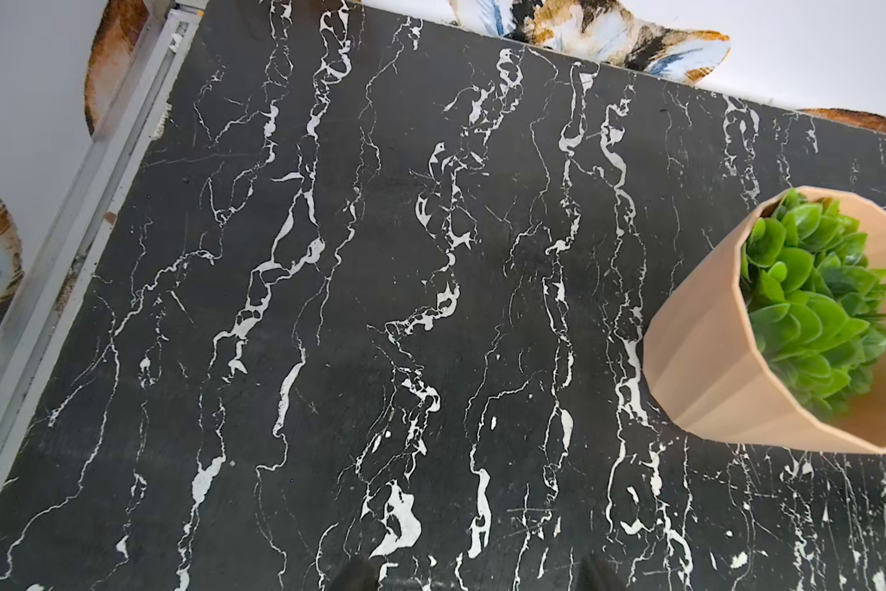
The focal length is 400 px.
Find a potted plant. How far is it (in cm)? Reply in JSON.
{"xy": [856, 381], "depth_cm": 21.3}
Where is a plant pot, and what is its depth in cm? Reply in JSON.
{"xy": [716, 389], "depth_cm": 22.1}
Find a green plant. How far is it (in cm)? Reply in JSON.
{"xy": [812, 284], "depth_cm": 19.6}
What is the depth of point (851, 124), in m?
0.439
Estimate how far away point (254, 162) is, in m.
0.311
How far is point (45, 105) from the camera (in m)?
0.306
